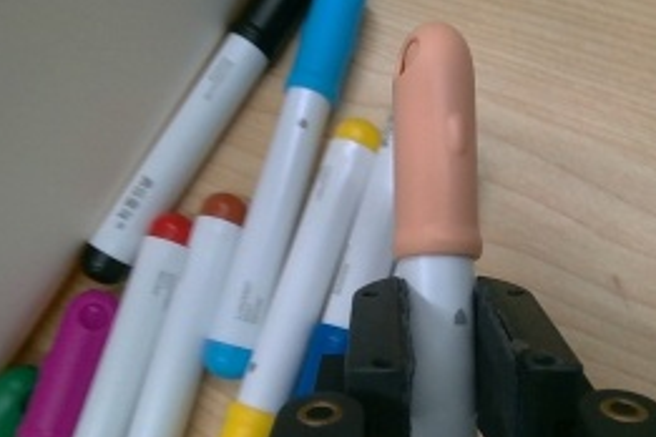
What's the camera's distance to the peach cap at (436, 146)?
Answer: I'd estimate 9.5 cm.
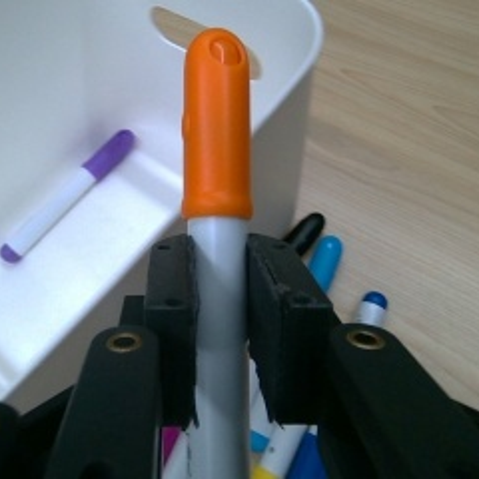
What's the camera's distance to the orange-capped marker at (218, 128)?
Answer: I'd estimate 9.3 cm.
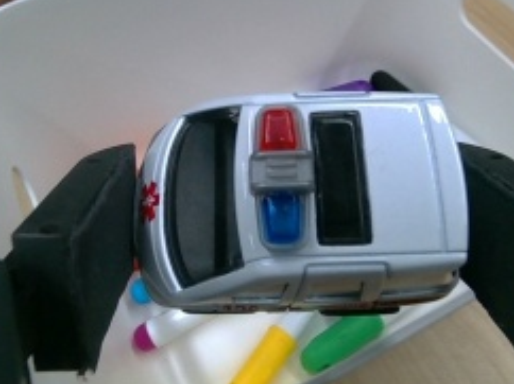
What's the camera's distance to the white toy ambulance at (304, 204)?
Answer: I'd estimate 7.7 cm.
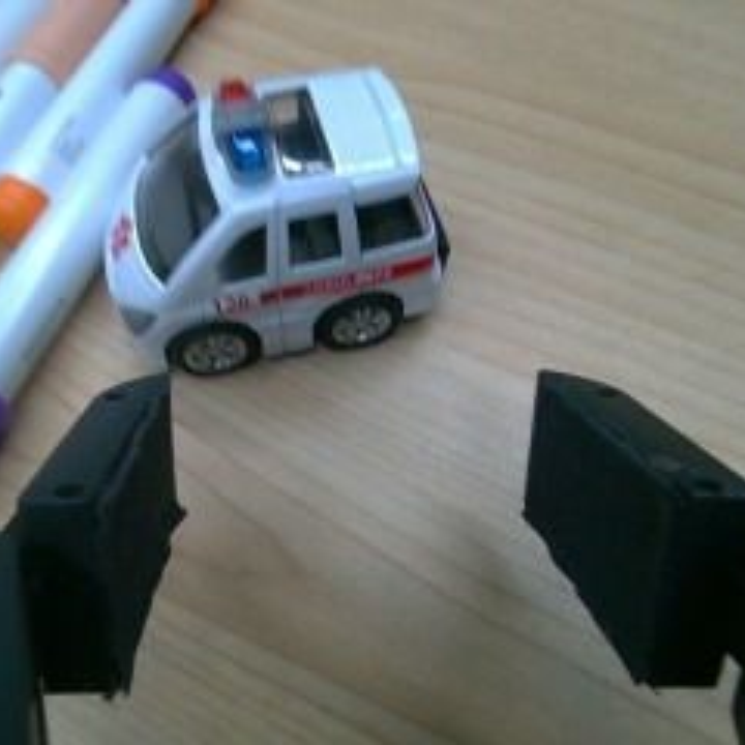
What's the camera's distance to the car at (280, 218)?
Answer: I'd estimate 10.5 cm.
